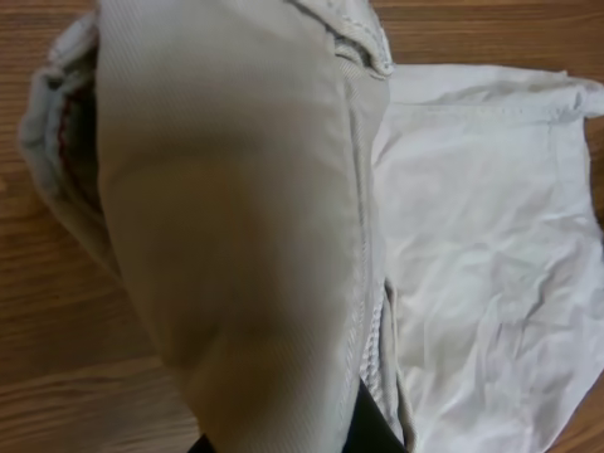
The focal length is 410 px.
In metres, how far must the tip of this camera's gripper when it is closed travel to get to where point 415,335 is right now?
0.245

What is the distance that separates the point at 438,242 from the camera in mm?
317

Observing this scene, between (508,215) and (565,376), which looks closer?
(508,215)

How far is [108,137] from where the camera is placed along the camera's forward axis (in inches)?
3.96

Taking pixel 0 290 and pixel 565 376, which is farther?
pixel 565 376

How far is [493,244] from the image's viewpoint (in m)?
0.332

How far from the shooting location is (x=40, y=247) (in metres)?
0.243

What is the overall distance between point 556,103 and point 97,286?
378 mm

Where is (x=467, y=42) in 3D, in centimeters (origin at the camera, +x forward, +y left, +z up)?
(31.2, -12.8, 14.2)

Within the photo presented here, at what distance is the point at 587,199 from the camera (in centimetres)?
35.6

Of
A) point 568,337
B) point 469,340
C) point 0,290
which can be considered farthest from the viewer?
point 568,337

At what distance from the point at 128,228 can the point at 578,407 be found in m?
0.435

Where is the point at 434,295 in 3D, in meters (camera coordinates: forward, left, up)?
(0.320, -0.104, -0.054)

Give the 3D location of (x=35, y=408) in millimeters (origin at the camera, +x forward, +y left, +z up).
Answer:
(248, 163, -111)

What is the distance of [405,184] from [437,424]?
0.196m

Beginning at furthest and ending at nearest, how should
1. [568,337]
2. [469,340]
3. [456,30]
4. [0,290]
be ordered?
[568,337]
[469,340]
[456,30]
[0,290]

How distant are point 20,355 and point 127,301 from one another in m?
0.067

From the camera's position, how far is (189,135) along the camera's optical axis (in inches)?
4.14

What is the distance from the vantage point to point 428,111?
307 mm

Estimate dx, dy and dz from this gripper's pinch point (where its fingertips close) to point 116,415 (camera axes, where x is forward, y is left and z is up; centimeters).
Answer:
(16.6, 11.9, -8.8)

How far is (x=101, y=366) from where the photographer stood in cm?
25.7

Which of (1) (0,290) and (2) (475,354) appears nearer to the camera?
(1) (0,290)

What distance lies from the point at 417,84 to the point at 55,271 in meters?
0.275

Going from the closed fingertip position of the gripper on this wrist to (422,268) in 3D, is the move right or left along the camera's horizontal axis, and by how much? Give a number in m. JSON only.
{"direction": "right", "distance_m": 0.093}

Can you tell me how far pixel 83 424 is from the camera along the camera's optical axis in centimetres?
25.6

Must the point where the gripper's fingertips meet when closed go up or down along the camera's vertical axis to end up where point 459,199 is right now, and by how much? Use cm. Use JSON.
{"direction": "up", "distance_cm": 5.5}

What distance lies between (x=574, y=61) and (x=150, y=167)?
0.381 meters
